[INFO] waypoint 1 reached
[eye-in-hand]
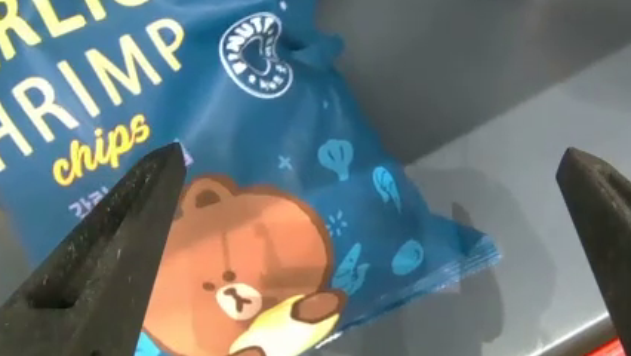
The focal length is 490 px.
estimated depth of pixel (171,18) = 17.3 centimetres
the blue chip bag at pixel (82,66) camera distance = 15.5 centimetres
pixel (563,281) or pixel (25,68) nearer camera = Pixel (25,68)
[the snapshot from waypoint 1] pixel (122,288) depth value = 9.3 centimetres
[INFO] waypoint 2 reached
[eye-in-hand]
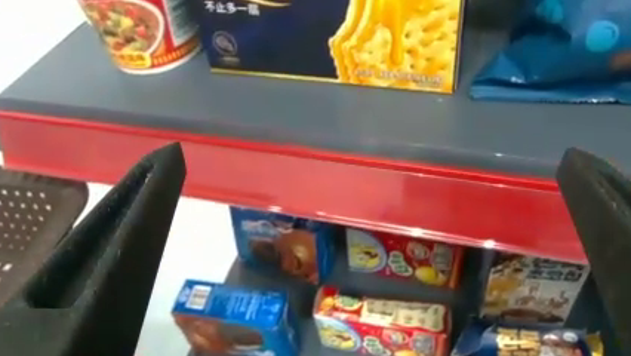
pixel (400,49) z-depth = 27.4 centimetres
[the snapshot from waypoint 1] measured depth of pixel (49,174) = 15.5 centimetres
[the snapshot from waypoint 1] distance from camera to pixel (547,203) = 25.9 centimetres
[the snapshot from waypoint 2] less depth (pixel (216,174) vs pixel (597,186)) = Pixel (597,186)
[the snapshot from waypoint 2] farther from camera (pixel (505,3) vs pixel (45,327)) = Pixel (505,3)
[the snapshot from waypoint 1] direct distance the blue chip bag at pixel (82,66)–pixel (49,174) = 3.5 centimetres
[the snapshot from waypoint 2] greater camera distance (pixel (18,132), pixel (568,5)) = Pixel (18,132)
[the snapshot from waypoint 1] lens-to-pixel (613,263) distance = 9.8 centimetres
